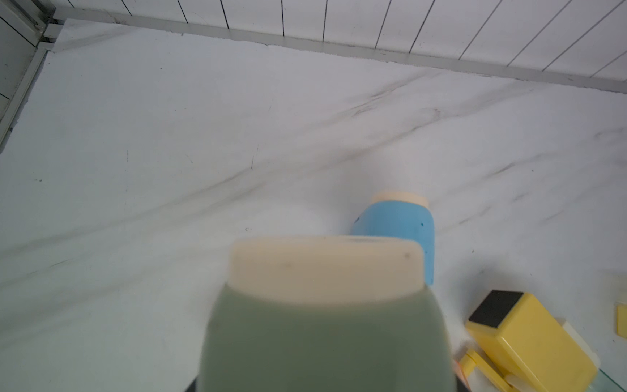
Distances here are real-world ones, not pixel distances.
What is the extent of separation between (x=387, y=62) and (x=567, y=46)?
0.232 m

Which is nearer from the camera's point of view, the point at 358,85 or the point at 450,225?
the point at 450,225

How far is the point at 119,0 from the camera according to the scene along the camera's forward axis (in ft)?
1.023

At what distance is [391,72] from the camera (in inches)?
12.40

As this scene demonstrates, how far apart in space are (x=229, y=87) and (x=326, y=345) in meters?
0.302

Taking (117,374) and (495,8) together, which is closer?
(117,374)

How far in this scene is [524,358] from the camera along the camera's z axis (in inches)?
7.64

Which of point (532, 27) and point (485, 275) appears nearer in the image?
point (485, 275)

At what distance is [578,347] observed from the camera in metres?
0.198

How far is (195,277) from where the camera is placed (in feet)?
0.766

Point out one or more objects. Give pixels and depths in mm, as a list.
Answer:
- green pencil sharpener [324, 337]: 51 mm

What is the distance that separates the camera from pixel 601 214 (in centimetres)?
28.5

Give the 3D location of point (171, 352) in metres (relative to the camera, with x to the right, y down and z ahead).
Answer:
(-0.124, 0.128, 0.216)

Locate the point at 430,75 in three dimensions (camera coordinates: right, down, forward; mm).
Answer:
(154, -149, 319)

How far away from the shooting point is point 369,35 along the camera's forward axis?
323 mm

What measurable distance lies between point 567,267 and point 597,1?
0.909ft

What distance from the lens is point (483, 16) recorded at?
0.948ft

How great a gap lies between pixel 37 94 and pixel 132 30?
122 mm
